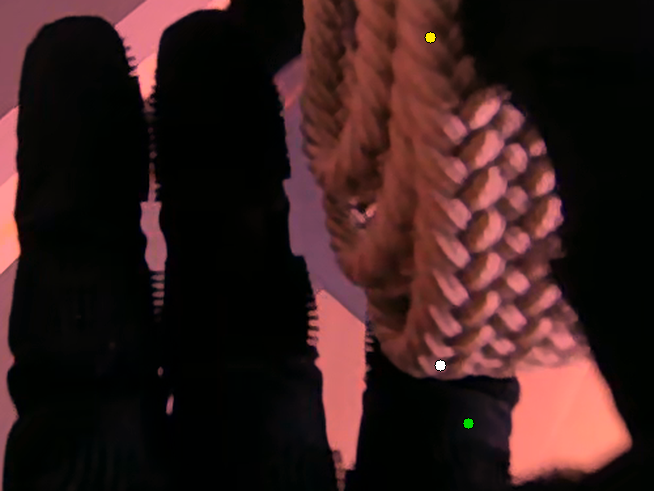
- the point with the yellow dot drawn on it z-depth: 3.4 in
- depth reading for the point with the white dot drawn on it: 4.1 in
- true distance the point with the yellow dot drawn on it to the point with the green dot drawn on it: 2.5 in
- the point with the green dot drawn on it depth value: 4.7 in
